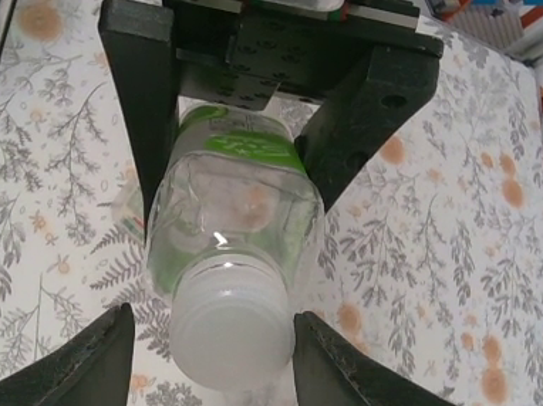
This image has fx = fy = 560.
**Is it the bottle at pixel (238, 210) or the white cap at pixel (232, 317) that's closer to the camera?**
The white cap.

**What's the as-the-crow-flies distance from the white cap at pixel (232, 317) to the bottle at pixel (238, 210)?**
4.7 cm.

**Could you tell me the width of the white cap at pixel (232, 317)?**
3.1 cm.

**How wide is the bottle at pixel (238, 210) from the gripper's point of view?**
5.6 cm.

